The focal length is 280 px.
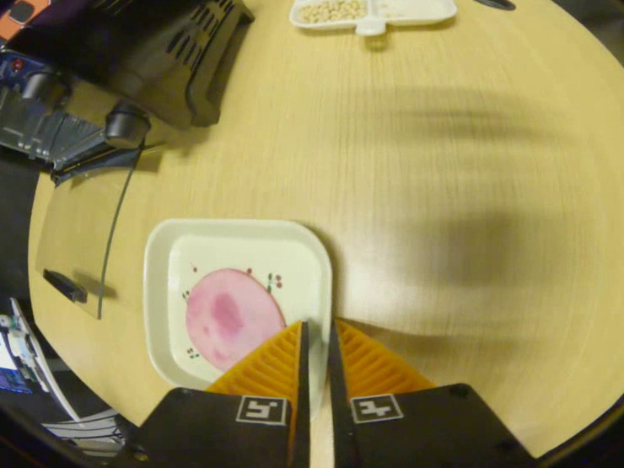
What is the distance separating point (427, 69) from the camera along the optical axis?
0.150m

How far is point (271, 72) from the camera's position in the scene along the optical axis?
0.195 meters

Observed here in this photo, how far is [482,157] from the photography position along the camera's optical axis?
13.5 cm

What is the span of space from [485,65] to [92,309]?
0.496 meters

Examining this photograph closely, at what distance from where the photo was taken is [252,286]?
0.170m

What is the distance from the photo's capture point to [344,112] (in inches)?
6.62

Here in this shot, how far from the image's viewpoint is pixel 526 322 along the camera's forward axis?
0.114 meters

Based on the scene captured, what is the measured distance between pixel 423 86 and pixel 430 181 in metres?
0.082

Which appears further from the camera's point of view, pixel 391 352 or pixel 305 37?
pixel 305 37

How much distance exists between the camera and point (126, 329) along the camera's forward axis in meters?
0.222

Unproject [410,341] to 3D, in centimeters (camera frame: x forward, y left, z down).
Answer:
(13.8, -5.6, 7.1)

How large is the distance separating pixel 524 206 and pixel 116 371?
44.6 centimetres

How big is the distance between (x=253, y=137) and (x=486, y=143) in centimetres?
16.5

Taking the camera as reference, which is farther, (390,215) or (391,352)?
(390,215)

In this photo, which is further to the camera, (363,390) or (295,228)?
(295,228)

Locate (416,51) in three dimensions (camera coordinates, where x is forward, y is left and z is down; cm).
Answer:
(15.3, -8.3, -15.9)

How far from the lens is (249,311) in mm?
167
